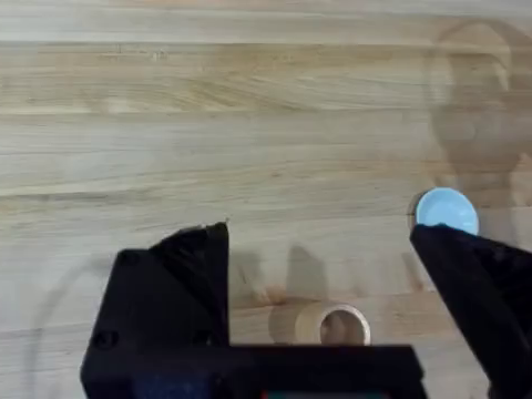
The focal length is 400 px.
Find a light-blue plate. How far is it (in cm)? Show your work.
Pixel: (446, 208)
Endpoints: (418, 202), (477, 214)
Apparent size = √((477 − 418)² + (214 − 202)²) = 60 px
Physical size ≈ 7.4 cm
Depth = focal length × physical size ÷ apparent size = 400 × 7.4 ÷ 60 = 49.3 cm
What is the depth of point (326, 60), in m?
0.517
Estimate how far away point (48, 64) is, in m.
0.463
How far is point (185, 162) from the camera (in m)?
0.461
